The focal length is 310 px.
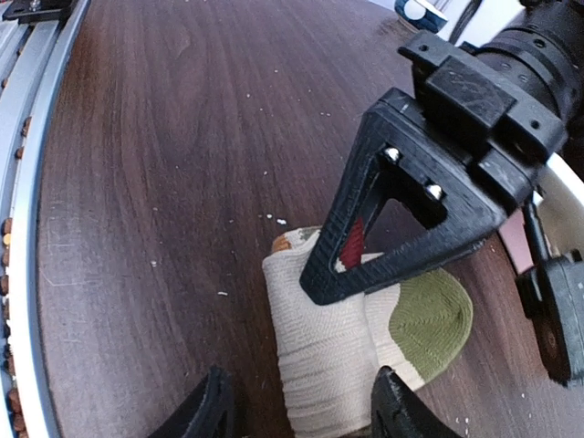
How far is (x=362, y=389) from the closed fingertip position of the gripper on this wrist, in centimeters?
2.4

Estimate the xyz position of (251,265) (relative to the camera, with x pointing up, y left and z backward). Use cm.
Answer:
(-2.3, 2.2, -14.7)

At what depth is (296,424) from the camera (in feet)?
0.335

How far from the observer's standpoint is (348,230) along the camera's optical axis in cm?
12.0

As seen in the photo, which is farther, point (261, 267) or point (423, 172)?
point (261, 267)

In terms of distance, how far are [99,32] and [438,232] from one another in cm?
27.8

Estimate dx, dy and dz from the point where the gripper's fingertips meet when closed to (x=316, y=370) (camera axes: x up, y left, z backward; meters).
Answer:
(-0.002, -0.006, -0.012)

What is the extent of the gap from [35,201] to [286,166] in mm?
145

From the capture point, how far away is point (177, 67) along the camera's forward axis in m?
0.197

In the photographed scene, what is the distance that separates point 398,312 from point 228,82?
7.49 inches

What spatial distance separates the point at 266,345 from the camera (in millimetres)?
129

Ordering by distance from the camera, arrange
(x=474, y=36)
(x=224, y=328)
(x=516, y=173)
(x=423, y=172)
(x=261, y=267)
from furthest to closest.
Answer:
1. (x=474, y=36)
2. (x=261, y=267)
3. (x=224, y=328)
4. (x=423, y=172)
5. (x=516, y=173)

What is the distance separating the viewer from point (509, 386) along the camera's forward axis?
0.556ft

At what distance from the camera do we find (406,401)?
0.067m

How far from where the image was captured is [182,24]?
23.0 cm

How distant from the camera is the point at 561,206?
0.091 metres

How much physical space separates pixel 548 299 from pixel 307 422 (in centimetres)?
10.3

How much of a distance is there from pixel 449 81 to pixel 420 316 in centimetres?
12.2

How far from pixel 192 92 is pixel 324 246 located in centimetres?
14.3

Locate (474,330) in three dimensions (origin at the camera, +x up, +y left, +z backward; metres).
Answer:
(-0.080, -0.125, -0.182)

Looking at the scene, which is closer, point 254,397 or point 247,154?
point 254,397

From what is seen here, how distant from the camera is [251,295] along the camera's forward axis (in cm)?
13.9

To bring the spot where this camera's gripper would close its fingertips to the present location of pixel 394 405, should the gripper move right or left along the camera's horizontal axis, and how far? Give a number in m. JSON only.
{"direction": "right", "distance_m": 0.025}

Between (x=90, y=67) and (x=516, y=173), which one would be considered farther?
(x=90, y=67)

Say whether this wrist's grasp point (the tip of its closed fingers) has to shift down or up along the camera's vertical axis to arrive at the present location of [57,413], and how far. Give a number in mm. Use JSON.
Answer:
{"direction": "down", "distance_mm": 22}

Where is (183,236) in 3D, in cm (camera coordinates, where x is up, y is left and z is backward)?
(-0.9, 5.3, -14.0)

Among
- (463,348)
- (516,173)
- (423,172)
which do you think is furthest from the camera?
(463,348)
